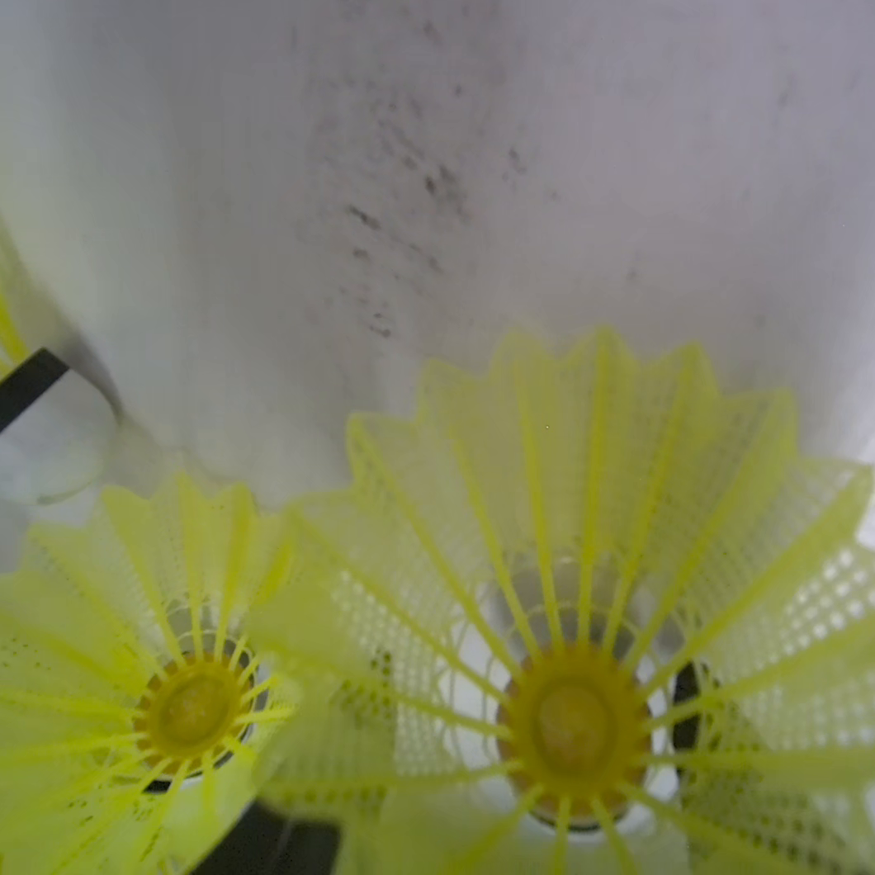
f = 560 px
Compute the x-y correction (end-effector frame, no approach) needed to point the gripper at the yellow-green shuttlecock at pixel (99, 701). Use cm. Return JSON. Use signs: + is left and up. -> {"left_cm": 8.7, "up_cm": -2.0}
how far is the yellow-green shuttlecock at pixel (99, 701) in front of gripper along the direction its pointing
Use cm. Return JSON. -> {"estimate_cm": 1.2}
